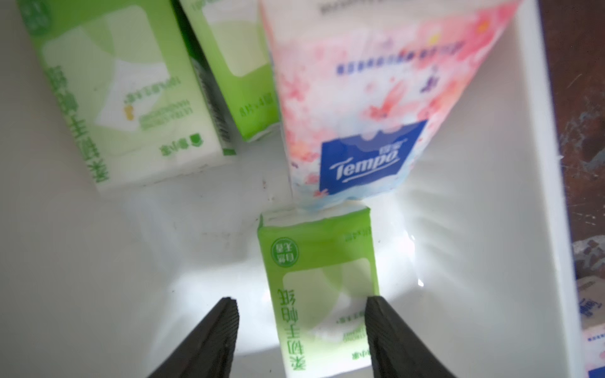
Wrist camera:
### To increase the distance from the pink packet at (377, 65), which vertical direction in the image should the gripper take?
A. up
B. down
B.

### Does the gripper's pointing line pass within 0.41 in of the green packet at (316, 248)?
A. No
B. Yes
A.

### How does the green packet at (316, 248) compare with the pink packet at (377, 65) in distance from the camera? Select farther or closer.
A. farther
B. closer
A.

